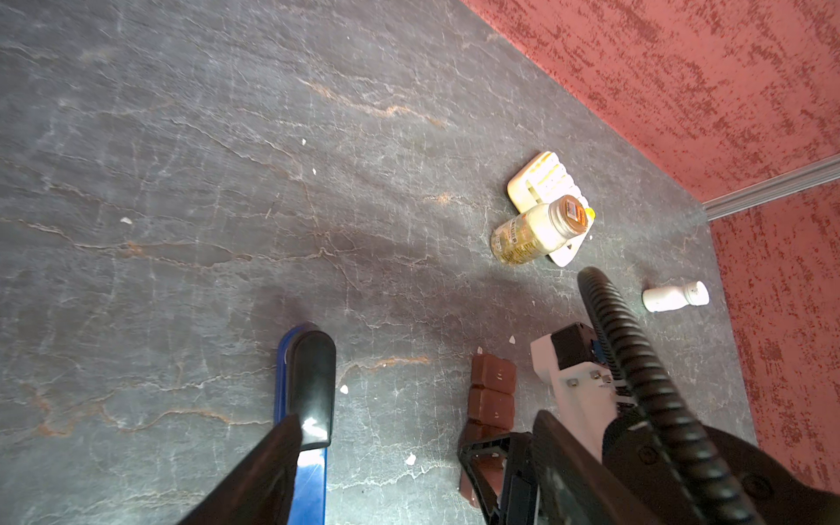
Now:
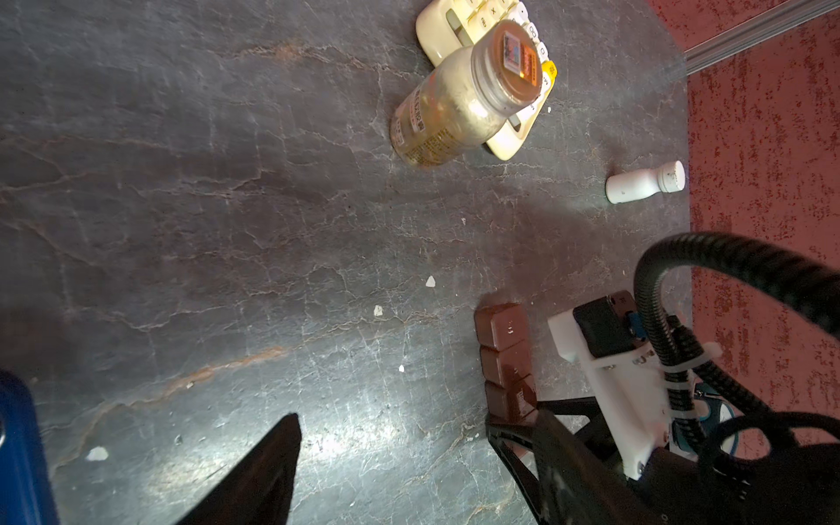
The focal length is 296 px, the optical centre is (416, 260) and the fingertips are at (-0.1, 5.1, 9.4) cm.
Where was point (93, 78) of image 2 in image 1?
[370, 208]
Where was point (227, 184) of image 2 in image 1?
[412, 260]
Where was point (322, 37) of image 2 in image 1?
[459, 192]
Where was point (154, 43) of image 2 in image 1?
[392, 194]
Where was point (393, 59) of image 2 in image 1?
[492, 203]
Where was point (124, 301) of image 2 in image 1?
[366, 310]
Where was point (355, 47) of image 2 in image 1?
[474, 197]
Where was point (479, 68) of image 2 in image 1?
[553, 215]
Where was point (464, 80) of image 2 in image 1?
[543, 220]
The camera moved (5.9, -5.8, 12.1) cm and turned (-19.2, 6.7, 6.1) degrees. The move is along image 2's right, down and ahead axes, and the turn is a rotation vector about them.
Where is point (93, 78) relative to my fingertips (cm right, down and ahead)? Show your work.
In image 1: (370, 208)
Lens distortion: small
With the camera's turn undone = (370, 208) rotated by (19.2, -6.7, -6.1) degrees = (313, 100)
Shift in x = 313 - 93 = 220 px
Pixels from centre = 313 - 416 = -103 px
Depth = (focal length · move right - pixels from centre · move ahead) / shift = (296 · 5.9 - (-103) · 12.1) / 220 = (1746.4 - (-1246.3)) / 220 = 2992.7 / 220 = 13.6 cm
Right of the camera ≈ -14.9 cm
Down from the camera ≈ -7.9 cm
From the fingertips = (right, down, depth) - fingertips = (-14.9, -7.9, 13.6) - (-0.1, 5.1, 9.4) = (-14.8, -13.0, 4.2) cm
Between the fingers? no
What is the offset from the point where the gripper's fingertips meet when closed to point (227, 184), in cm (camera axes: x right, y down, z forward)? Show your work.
In image 1: (412, 260)
Lens distortion: small
With the camera's turn undone = (412, 260) rotated by (19.2, -6.7, -6.1) degrees = (370, 159)
Shift in x = 370 - 227 = 143 px
Pixels from centre = 370 - 416 = -46 px
Depth = (focal length · move right - pixels from centre · move ahead) / shift = (296 · 5.9 - (-46) · 12.1) / 143 = (1746.4 - (-556.6)) / 143 = 2303 / 143 = 16.1 cm
Right of the camera ≈ -10.3 cm
Down from the camera ≈ -3.9 cm
From the fingertips = (right, down, depth) - fingertips = (-10.3, -3.9, 16.1) - (-0.1, 5.1, 9.4) = (-10.2, -9.0, 6.7) cm
Between the fingers? no
